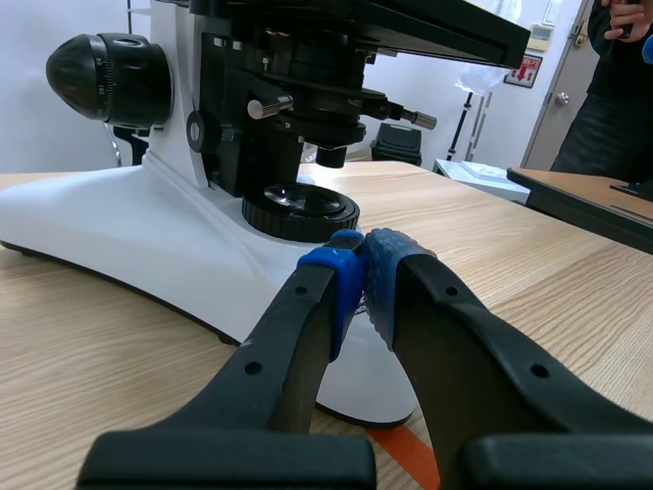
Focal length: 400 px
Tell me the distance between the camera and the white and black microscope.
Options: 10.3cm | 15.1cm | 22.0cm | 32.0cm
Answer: 22.0cm
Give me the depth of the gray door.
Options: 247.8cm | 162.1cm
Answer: 247.8cm
